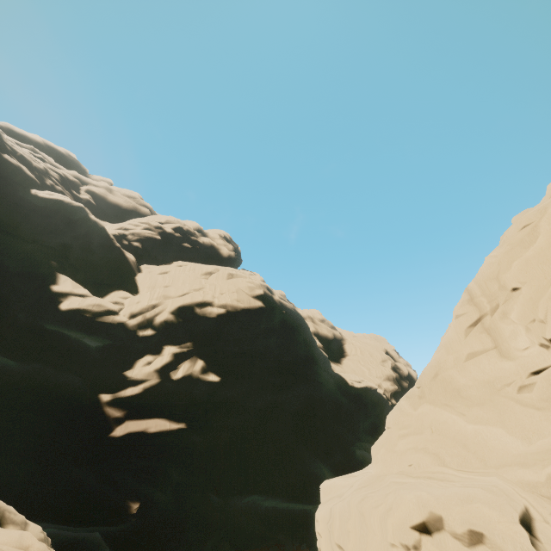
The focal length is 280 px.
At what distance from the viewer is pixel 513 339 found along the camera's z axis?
46.9ft

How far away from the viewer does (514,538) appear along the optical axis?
8023 millimetres

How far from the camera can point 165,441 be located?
99.5 ft

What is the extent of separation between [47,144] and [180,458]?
89.4 metres

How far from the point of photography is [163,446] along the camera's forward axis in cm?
2991

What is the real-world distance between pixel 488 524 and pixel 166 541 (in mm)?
28945

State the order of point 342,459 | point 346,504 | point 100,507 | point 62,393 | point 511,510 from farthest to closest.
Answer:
point 342,459 → point 62,393 → point 100,507 → point 346,504 → point 511,510

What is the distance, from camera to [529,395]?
500 inches

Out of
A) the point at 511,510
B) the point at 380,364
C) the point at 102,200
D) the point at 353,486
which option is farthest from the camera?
the point at 380,364

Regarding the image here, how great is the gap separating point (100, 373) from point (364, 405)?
48.5 m

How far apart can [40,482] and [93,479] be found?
3.76 meters

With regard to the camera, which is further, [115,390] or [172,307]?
[172,307]

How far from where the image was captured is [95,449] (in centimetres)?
2566

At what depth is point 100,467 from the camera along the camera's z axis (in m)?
24.9

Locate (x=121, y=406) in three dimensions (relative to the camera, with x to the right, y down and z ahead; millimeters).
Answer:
(-16299, 13925, 29219)

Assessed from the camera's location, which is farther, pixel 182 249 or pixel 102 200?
pixel 102 200

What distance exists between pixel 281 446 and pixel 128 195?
239 ft

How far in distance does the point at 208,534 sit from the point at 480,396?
99.6ft

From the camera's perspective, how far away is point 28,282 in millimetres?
33562

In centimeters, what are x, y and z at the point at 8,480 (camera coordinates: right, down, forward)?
(-1900, 1459, 1958)

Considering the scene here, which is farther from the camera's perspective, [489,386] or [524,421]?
[489,386]

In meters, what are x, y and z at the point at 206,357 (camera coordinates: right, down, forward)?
(-9.08, 10.77, 36.09)

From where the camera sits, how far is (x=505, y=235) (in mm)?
18203
